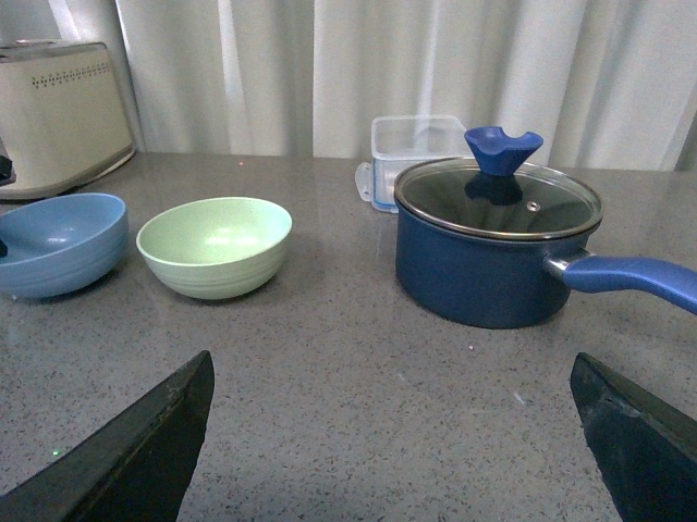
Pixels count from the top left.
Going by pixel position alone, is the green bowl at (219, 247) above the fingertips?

Yes.

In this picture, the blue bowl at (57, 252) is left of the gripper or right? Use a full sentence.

Horizontally, the blue bowl at (57, 252) is offset from the gripper to the left.

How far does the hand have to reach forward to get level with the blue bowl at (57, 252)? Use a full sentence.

Counting only the direction the gripper points, the blue bowl at (57, 252) is ahead of the jaw tips by 224 mm.

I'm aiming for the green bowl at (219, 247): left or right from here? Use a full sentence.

With the gripper as reference, the green bowl at (219, 247) sits to the left.

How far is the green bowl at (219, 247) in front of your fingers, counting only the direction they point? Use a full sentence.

For the fingertips to be even with the green bowl at (219, 247), the arm must advance 315 mm.

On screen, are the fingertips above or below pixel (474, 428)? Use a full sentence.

In the photo, the fingertips are above pixel (474, 428).

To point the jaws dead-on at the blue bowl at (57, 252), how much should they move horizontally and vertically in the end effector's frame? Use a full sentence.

Aligning the claw with the blue bowl at (57, 252) in the gripper's frame takes 240 mm to the left and 92 mm down.

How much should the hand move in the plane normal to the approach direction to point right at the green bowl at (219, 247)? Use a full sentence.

To center the green bowl at (219, 247) on the tool axis, the gripper moves 141 mm to the left and 135 mm down.

